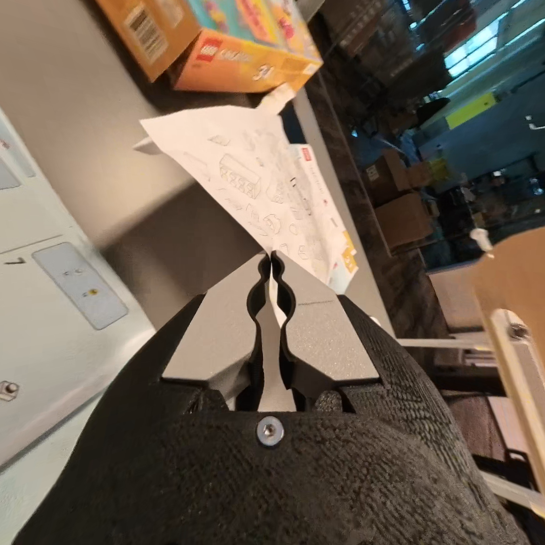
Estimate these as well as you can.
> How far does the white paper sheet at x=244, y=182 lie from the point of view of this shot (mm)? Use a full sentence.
Seen from the camera, the white paper sheet at x=244, y=182 lies at a depth of 145 millimeters.
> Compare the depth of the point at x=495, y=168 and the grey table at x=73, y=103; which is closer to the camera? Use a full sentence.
Of the grey table at x=73, y=103 and the point at x=495, y=168, the one nearer the lens is the grey table at x=73, y=103.
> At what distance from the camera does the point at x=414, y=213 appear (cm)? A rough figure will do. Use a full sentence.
The camera sees the point at x=414, y=213 at a depth of 231 centimeters.
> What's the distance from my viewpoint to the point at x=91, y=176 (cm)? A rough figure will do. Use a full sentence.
Measured from the camera, the point at x=91, y=176 is 15 centimeters away.
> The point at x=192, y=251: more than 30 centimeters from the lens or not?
no
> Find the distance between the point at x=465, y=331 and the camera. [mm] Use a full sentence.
Along the camera's viewing axis, the point at x=465, y=331 is 3325 millimeters out.
